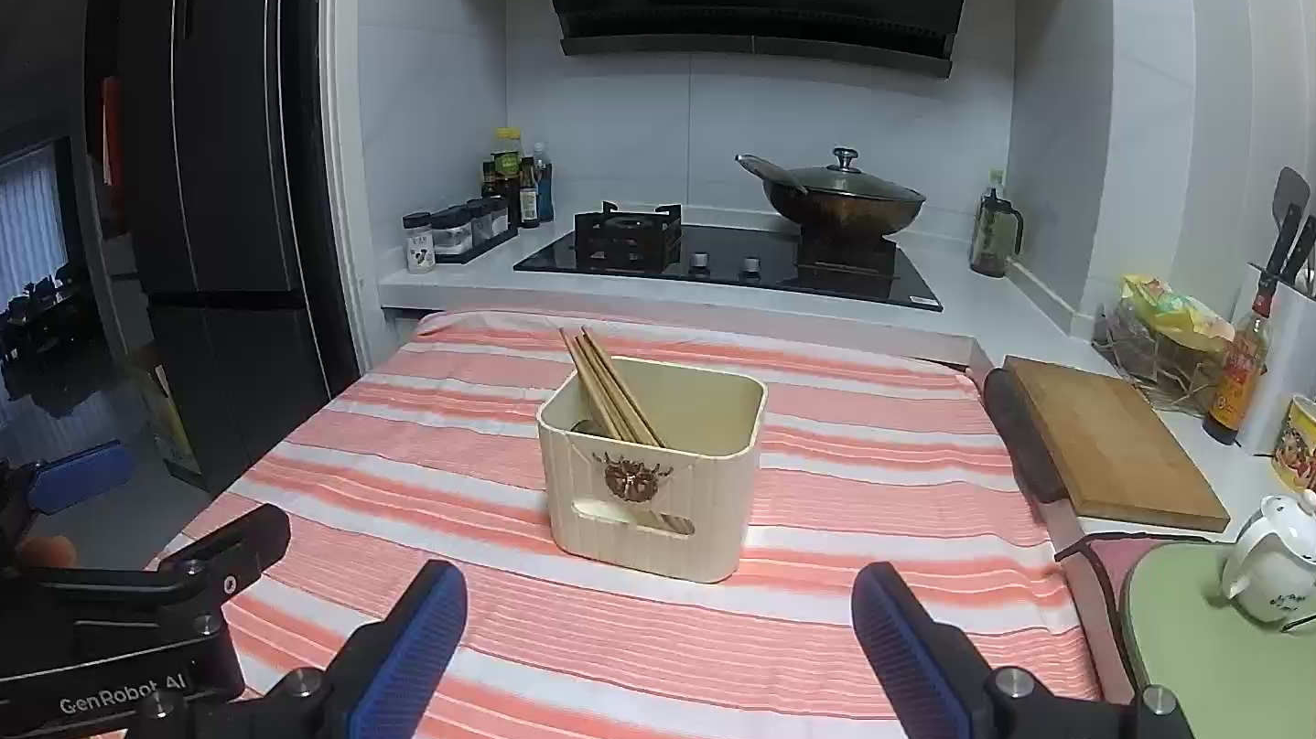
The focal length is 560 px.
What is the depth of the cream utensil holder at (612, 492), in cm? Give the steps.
Actual size ≈ 15.4 cm
Opposite edges: (542, 451), (752, 483)
Size in the image = √((752 - 542)² + (483 - 451)²) = 212 px
Depth = focal length × actual size / size in the image = 560 × 15.4 / 212 = 40.7 cm
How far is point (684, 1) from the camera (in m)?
0.951
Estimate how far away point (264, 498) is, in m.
0.488
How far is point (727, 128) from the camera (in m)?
1.203
